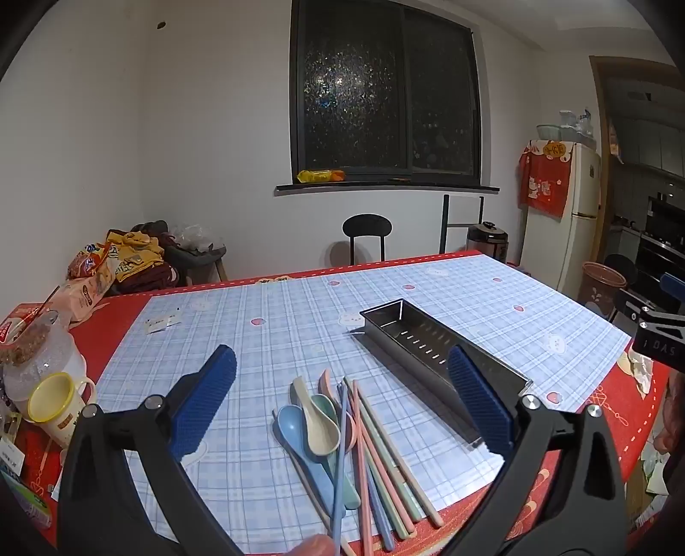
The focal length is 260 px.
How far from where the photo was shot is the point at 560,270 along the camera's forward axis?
4.737ft

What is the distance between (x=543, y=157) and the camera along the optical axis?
54.69 inches

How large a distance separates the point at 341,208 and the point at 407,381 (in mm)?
1220

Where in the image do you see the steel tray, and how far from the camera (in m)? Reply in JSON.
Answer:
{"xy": [433, 347], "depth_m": 0.412}

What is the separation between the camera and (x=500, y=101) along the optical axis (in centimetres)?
143.5

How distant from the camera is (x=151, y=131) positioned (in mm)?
970

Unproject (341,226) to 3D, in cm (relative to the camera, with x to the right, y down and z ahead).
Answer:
(-0.3, -27.0, 148.3)

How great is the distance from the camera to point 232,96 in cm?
106.1

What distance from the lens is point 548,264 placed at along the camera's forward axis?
1556 millimetres

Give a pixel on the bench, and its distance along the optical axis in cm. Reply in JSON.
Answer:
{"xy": [266, 324], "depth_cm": 49.0}

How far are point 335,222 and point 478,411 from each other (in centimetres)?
143.5

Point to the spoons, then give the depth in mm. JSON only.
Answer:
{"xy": [312, 419], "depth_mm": 268}

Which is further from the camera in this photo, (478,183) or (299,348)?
(478,183)

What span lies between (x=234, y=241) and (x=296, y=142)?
0.642 meters

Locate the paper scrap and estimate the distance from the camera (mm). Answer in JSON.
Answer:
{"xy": [160, 322], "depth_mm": 468}

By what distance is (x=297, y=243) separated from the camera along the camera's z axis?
144.1cm

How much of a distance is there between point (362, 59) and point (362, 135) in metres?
0.540

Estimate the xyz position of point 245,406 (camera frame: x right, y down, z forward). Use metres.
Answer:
(-0.128, 0.176, 0.302)

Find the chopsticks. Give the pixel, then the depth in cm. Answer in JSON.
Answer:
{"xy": [379, 446], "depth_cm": 24.5}

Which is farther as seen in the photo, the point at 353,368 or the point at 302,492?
the point at 353,368

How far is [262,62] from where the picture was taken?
1031 millimetres

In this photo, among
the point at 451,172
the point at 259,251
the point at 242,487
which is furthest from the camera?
the point at 451,172
